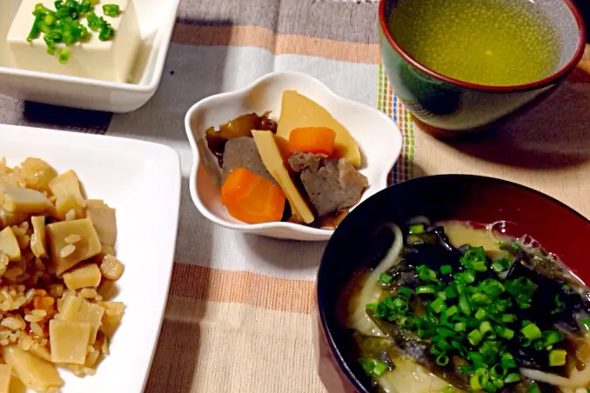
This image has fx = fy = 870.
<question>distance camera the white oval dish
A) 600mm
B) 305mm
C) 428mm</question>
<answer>C</answer>
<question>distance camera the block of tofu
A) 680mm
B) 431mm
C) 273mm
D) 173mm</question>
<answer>B</answer>
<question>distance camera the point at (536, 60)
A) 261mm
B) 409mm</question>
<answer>B</answer>
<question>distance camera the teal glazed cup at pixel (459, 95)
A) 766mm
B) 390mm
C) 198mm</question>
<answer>B</answer>
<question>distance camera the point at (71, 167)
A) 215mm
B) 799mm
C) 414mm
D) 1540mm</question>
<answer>C</answer>
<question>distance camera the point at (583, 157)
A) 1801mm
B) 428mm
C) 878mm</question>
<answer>B</answer>
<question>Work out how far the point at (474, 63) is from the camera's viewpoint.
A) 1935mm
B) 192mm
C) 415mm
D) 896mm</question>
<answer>C</answer>
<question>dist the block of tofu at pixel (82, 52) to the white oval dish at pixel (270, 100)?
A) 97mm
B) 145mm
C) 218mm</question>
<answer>A</answer>
